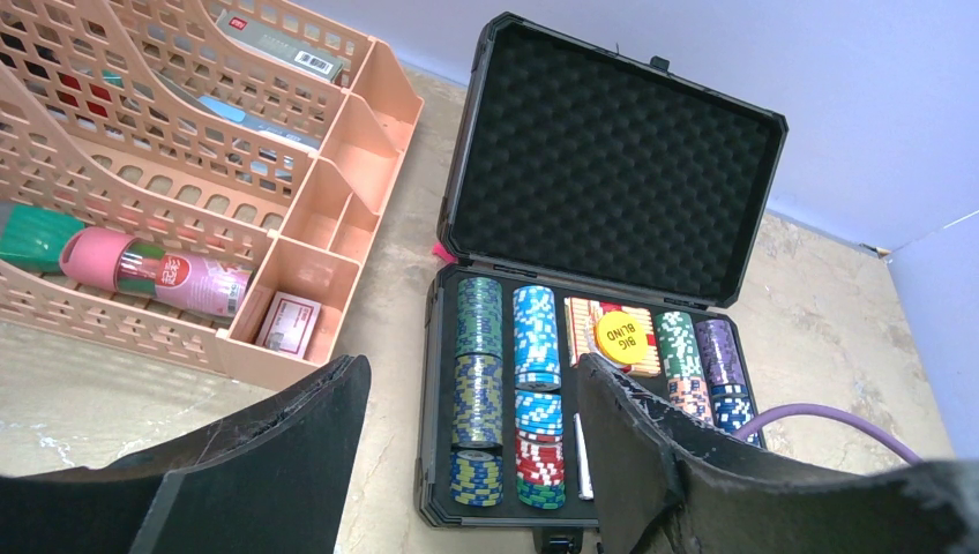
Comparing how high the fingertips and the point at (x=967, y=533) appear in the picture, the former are higher.
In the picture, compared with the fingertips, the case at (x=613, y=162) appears higher.
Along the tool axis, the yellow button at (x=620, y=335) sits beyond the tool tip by 7.0 inches.
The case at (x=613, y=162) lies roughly 15.1 inches from the fingertips.
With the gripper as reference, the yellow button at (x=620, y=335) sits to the right.
